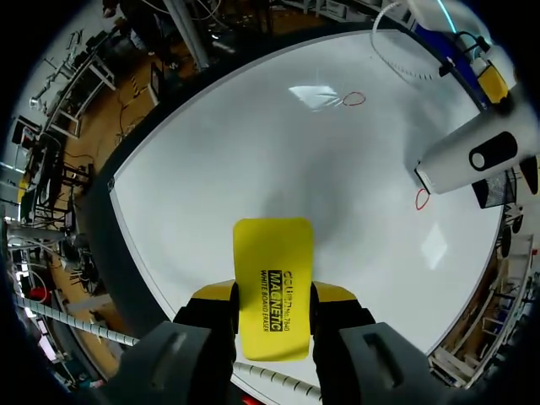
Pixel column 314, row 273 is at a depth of 171mm.
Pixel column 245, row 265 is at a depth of 94mm.
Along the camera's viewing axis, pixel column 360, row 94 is 197mm out.
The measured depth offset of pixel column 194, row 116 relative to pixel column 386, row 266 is 39mm.
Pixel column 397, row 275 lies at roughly 163mm from the camera.
